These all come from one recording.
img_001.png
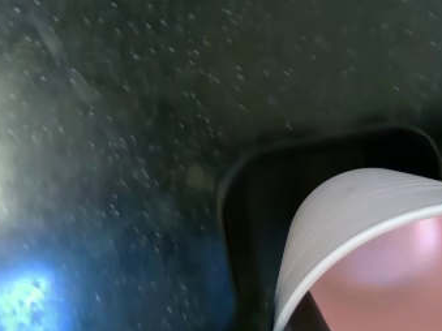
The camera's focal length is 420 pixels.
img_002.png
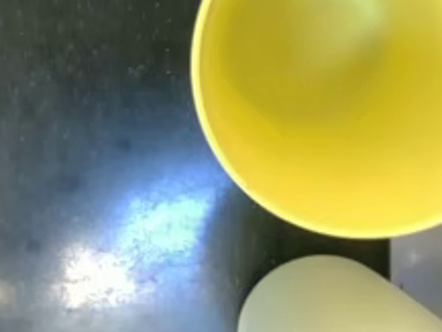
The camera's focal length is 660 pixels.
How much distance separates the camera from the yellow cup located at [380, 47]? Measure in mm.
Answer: 214
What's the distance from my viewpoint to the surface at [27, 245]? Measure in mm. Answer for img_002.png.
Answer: 219
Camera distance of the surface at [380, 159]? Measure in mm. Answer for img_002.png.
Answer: 182
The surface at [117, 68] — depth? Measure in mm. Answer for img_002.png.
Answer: 212
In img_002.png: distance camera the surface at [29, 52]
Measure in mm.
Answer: 206
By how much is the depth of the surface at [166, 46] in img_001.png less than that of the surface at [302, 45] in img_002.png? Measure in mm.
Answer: 44
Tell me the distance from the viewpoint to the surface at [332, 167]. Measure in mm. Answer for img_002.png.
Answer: 187
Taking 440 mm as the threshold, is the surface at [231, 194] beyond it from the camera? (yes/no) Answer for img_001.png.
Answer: no
